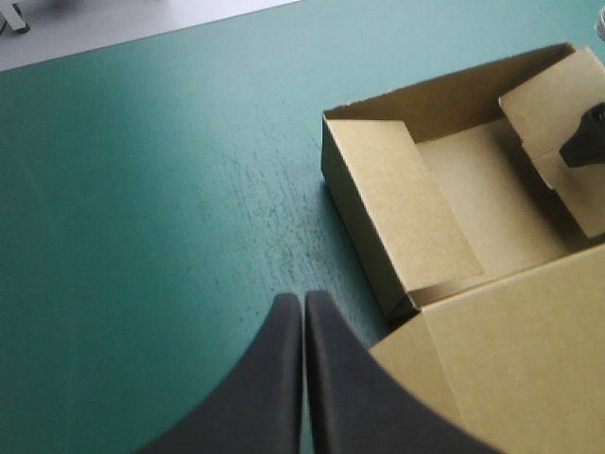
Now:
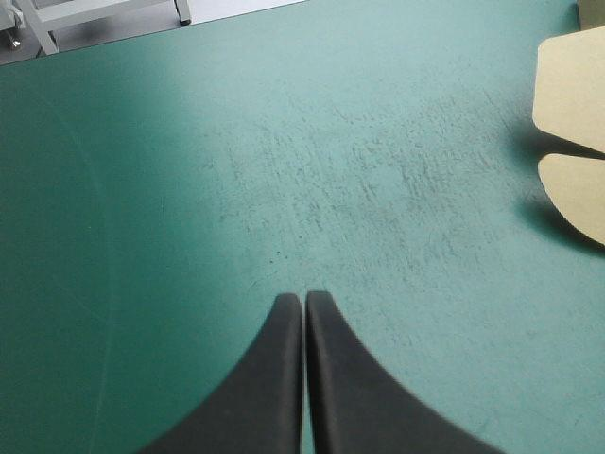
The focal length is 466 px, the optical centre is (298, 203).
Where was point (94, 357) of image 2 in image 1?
[54, 432]
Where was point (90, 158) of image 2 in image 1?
[45, 198]
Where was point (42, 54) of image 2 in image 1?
[7, 29]
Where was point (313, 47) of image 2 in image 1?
[287, 63]
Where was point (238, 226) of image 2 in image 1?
[206, 278]
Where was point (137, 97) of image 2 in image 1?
[96, 124]
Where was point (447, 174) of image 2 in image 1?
hidden
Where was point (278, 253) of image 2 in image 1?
[248, 308]
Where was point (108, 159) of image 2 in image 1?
[65, 199]
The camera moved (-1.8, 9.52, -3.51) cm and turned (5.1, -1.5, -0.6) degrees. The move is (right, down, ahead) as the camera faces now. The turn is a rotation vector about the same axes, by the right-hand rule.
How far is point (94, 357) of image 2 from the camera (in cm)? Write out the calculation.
In image 1: (54, 432)
Lens distortion: small
Corrected for the turn = (54, 432) rotated by (-5.1, 1.5, 0.6) degrees = (55, 480)
Disparity in y = 480 - 357 = 123 px
Pixels from centre = 480 - 203 = 277 px
Depth = (focal length * move down - pixels from centre * move ahead) / disparity = (466 * 9.52 - 277 * (-3.51)) / 123 = (4436.32 - (-972.27)) / 123 = 5408.59 / 123 = 44.0 cm
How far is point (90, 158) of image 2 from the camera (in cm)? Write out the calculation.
In image 1: (45, 198)
Lens distortion: small
Corrected for the turn = (45, 198) rotated by (-5.1, 1.5, 0.6) degrees = (60, 237)
Disparity in y = 237 - 158 = 79 px
Pixels from centre = 237 - 203 = 34 px
Depth = (focal length * move down - pixels from centre * move ahead) / disparity = (466 * 9.52 - 34 * (-3.51)) / 79 = (4436.32 - (-119.34)) / 79 = 4555.66 / 79 = 57.7 cm
